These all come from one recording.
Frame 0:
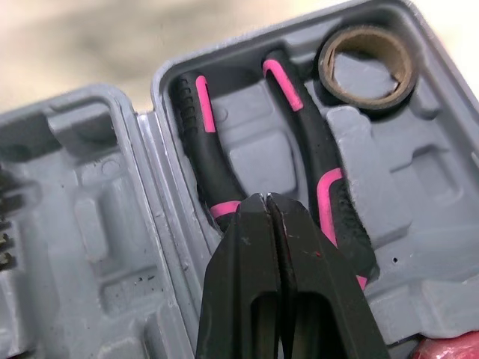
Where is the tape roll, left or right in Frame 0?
Right.
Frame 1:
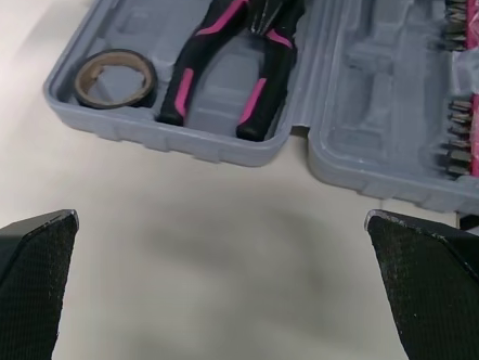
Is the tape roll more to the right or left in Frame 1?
Left.
